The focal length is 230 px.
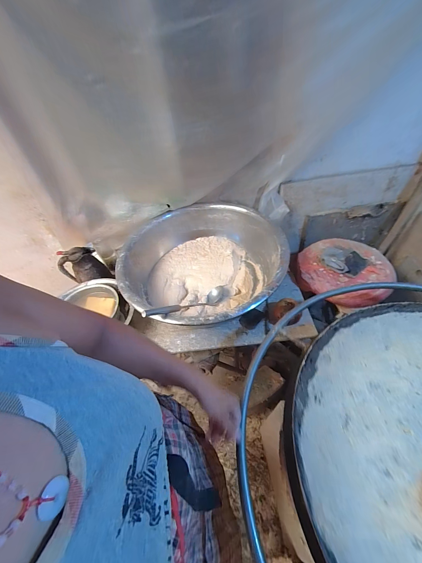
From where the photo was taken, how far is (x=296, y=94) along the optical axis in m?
0.738

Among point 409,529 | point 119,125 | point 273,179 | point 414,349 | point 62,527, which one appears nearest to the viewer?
point 62,527

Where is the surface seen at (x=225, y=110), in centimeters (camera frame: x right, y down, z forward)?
(4.5, -54.3, 74.6)

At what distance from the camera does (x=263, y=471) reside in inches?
41.75

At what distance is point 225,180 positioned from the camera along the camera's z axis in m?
0.948

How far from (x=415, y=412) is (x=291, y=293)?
0.513m

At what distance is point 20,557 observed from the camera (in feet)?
0.463

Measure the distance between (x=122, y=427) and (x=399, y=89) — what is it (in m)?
1.168

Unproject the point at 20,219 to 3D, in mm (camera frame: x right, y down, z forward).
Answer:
(-844, -273, 1041)

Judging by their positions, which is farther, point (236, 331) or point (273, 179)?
point (273, 179)

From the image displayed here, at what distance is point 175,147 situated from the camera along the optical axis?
828mm

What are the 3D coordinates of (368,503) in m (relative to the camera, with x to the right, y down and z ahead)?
(0.244, 0.343, 0.364)

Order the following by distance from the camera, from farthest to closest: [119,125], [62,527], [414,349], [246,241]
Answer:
[246,241], [119,125], [414,349], [62,527]

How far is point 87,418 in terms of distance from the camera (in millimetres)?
204

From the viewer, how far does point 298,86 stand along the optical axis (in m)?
0.720

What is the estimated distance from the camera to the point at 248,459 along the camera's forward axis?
1107 millimetres

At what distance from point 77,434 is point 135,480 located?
67mm

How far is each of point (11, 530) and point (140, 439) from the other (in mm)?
98

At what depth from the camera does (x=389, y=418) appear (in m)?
0.433

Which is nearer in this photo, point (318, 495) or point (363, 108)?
point (318, 495)

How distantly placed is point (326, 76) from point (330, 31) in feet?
0.355

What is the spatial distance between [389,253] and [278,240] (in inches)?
27.36
